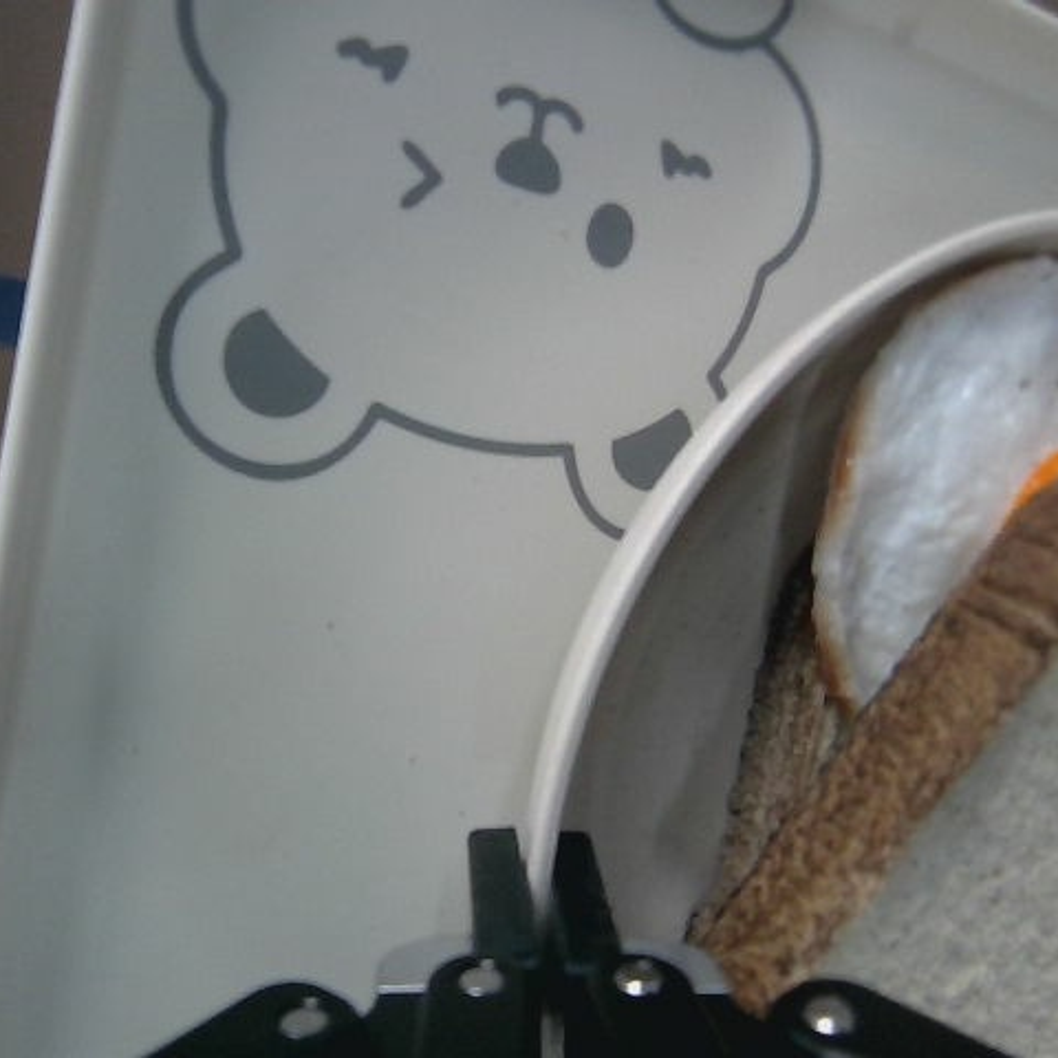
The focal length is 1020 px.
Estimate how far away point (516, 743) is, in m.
0.19
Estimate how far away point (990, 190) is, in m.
0.20
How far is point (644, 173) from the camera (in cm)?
17.6
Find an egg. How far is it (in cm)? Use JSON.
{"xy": [977, 406], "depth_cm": 14.5}
